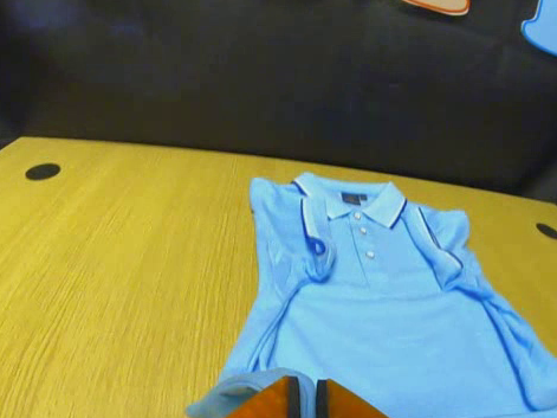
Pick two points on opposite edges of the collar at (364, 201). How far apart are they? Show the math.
True span ≈ 13.9 cm
Edges: (301, 191), (403, 207)
Span in pixels = √((403 − 301)² + (207 − 191)²) = 103 px
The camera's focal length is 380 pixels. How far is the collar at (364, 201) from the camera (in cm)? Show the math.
Distance from the camera = focal length × true span / span in pixels = 380 × 13.9 / 103 = 51.3 cm
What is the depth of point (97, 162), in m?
0.478
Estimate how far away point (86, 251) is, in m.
0.322
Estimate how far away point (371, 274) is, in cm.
37.1
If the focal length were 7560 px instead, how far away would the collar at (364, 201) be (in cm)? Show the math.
Distance from the camera = focal length × true span / span in pixels = 7560 × 13.9 / 103 = 1020.2 cm
